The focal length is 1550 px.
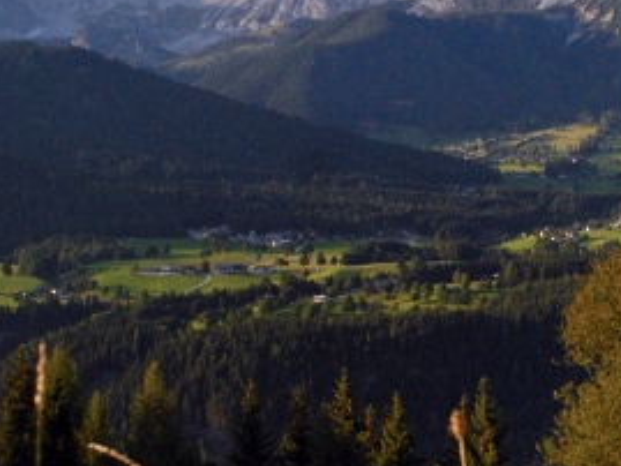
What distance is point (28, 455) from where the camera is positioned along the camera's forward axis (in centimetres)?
3061

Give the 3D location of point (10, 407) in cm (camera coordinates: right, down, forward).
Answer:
(-526, 311, 2806)

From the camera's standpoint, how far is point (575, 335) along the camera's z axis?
2091 centimetres

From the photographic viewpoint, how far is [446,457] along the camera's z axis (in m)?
24.5

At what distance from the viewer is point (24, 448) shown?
30.9m

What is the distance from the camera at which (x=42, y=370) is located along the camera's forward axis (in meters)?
3.17

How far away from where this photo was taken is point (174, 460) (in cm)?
4399

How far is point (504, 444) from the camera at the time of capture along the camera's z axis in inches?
1315

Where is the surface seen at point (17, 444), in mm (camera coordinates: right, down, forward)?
(-5611, 4109, 30603)

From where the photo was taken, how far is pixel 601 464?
811 inches

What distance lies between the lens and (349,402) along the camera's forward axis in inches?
1529
